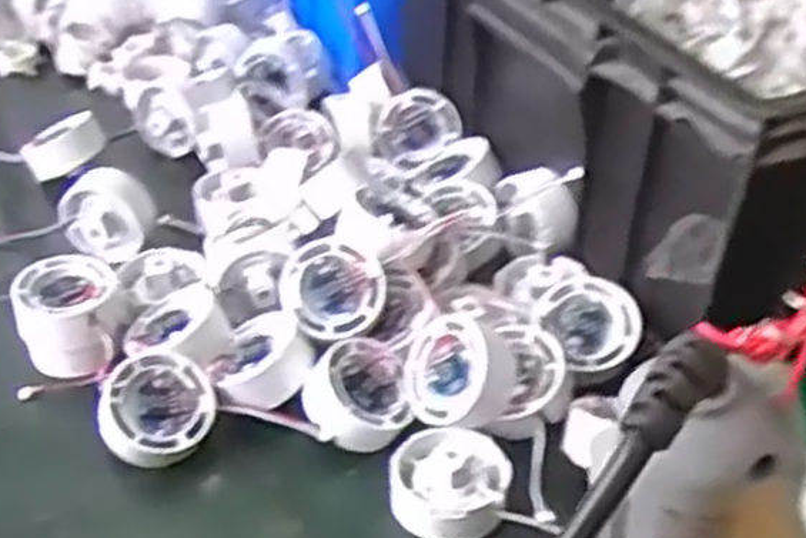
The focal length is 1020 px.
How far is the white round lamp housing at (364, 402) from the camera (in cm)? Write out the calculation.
Opposite edges: (360, 337), (360, 454)
Real size ≈ 6.0 cm
Apparent size = 454 − 337 = 117 px
Distance = focal length × real size ÷ apparent size = 1020 × 6.0 ÷ 117 = 52.3 cm
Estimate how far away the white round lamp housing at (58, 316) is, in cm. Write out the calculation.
Opposite edges: (65, 254), (65, 380)
Real size ≈ 7.0 cm
Apparent size = 380 − 254 = 126 px
Distance = focal length × real size ÷ apparent size = 1020 × 7.0 ÷ 126 = 56.7 cm
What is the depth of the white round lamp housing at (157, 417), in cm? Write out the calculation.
Opposite edges: (96, 410), (218, 410)
Real size ≈ 6.2 cm
Apparent size = 218 − 96 = 122 px
Distance = focal length × real size ÷ apparent size = 1020 × 6.2 ÷ 122 = 51.8 cm
